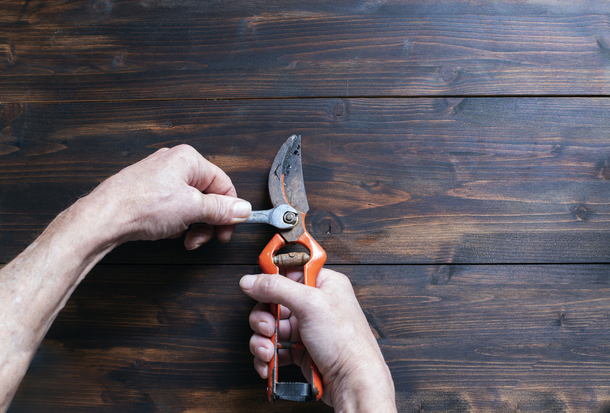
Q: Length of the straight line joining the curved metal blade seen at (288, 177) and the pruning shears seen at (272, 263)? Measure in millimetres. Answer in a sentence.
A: The vector from the curved metal blade seen at (288, 177) to the pruning shears seen at (272, 263) has a length of 73 mm.
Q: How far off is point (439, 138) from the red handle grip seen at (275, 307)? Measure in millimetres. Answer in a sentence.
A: The distance separating the red handle grip seen at (275, 307) and point (439, 138) is roughly 204 mm.
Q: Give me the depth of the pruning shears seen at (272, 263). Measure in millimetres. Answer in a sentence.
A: The pruning shears seen at (272, 263) are at a depth of 332 mm.
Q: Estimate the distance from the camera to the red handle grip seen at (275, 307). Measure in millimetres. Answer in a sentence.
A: In this image, the depth of the red handle grip seen at (275, 307) is roughly 336 mm.
